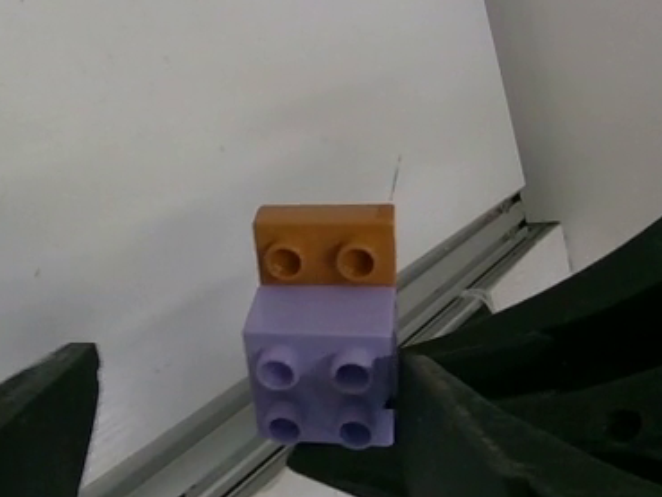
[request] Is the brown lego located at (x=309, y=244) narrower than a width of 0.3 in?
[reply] no
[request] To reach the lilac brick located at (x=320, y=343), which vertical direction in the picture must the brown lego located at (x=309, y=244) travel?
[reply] down
